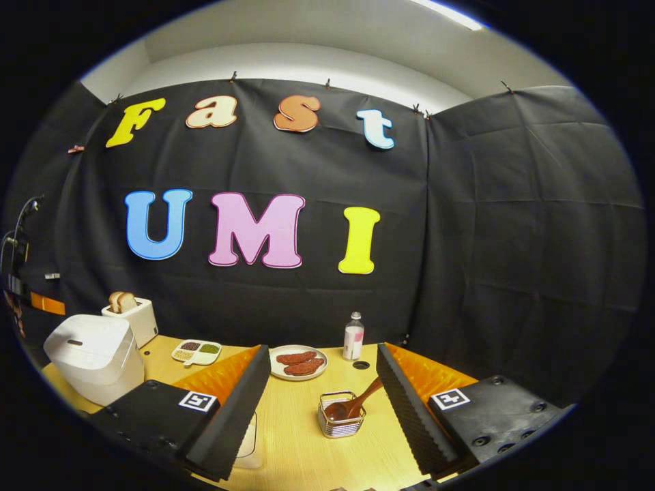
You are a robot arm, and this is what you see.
(1) Report the depth value at the spot at pixel (154, 155).
1) 43.4 cm
2) 21.3 cm
3) 30.4 cm
4) 61.8 cm
Solution: 4
(2) Estimate the camera's range to the spot at pixel (290, 339).
1) 160.4 cm
2) 83.8 cm
Solution: 2
(3) how far away is the spot at pixel (323, 170) from the camera in this shot
1) 89.1 cm
2) 131.6 cm
Solution: 1
(4) Could you check which is nearer to the camera, the spot at pixel (229, 202) or the spot at pixel (308, 92)?
1) the spot at pixel (308, 92)
2) the spot at pixel (229, 202)
Solution: 2
(5) Note to self: check how much farther the spot at pixel (376, 127) is from the camera than the spot at pixel (250, 234).
1) 33.9 cm
2) 22.0 cm
3) 52.4 cm
Solution: 2
